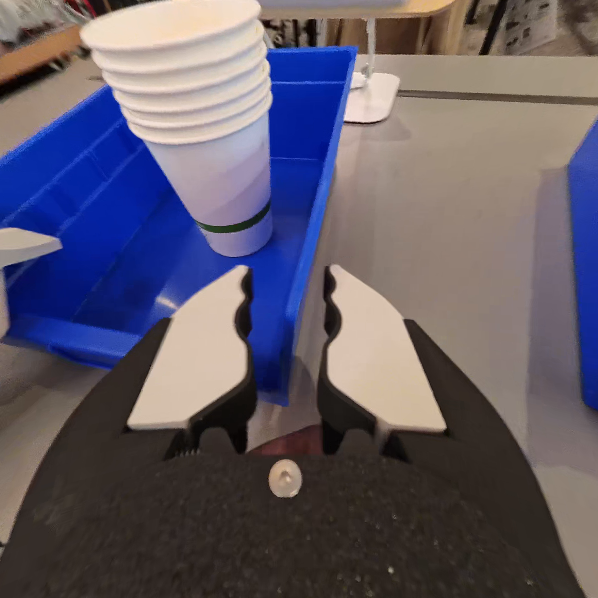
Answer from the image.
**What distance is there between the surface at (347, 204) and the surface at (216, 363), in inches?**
around 9.5 in

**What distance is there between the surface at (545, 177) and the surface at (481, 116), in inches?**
around 5.4 in

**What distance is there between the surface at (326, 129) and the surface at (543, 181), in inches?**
around 8.8 in

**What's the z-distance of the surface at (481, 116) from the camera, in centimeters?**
around 35.5 cm

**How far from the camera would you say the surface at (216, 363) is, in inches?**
around 3.0 in

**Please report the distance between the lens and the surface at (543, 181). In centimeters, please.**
around 27.7 cm

